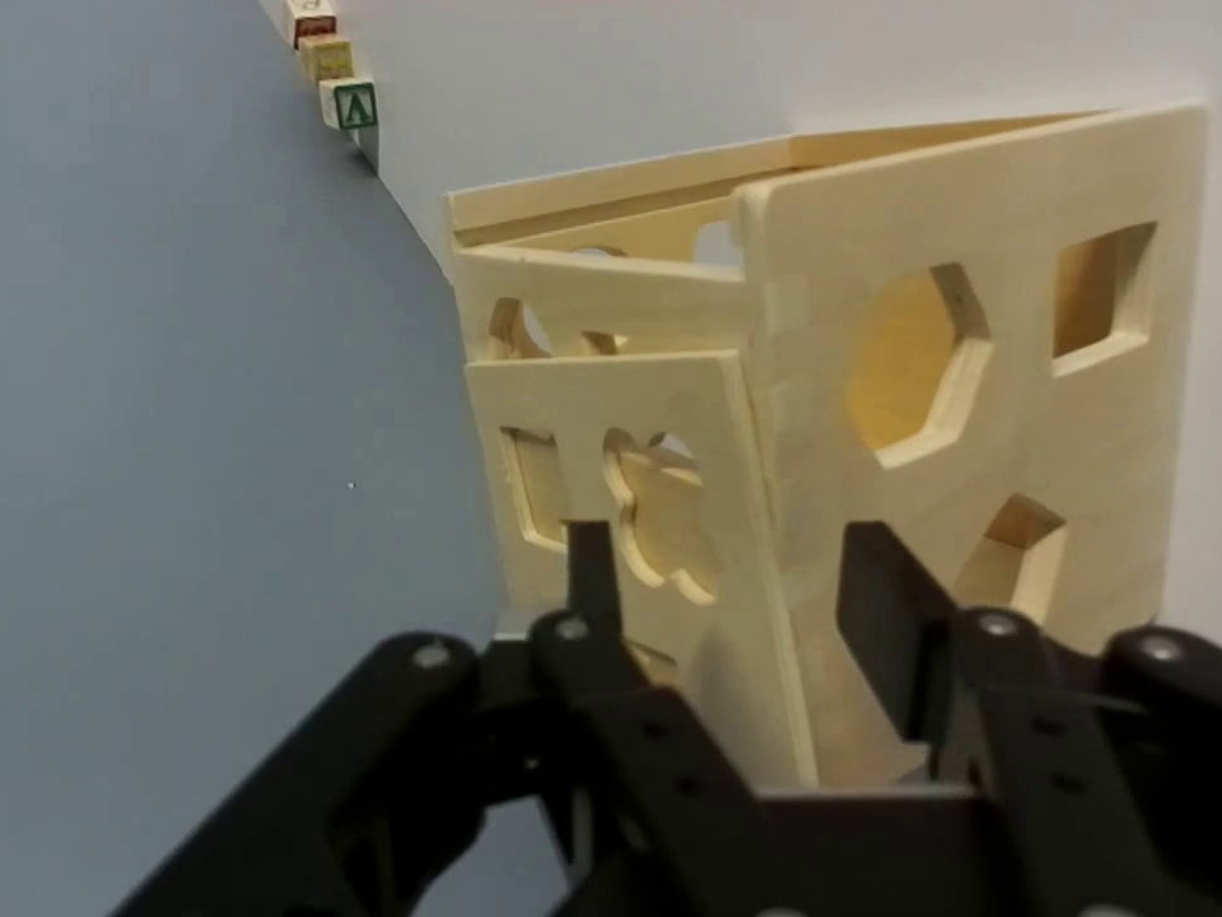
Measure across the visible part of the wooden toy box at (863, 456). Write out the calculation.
Actual size ≈ 18.6 cm
Edge pixels: (491, 486), (1176, 431)
Apparent size = √((1176 - 491)² + (486 - 431)²) = 687 px
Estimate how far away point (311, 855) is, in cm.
8.6
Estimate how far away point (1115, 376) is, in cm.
23.1
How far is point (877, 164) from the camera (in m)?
0.181
